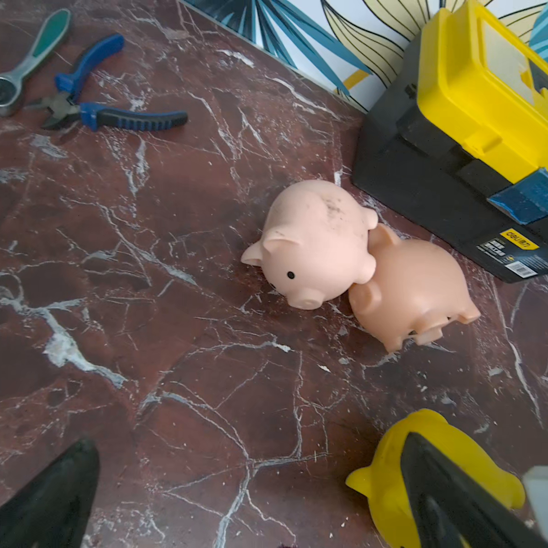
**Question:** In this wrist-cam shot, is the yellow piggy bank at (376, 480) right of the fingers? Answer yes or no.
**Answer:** Yes.

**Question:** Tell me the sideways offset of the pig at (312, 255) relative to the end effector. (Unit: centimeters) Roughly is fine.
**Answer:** right: 5

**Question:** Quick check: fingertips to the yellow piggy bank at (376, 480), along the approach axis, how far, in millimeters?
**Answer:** 103

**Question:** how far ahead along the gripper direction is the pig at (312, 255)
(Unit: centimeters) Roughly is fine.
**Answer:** 18

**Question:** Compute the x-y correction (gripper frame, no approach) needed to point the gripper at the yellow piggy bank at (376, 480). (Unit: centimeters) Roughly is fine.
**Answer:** right: 11 / down: 19

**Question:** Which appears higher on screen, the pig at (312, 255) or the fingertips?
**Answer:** The pig at (312, 255).

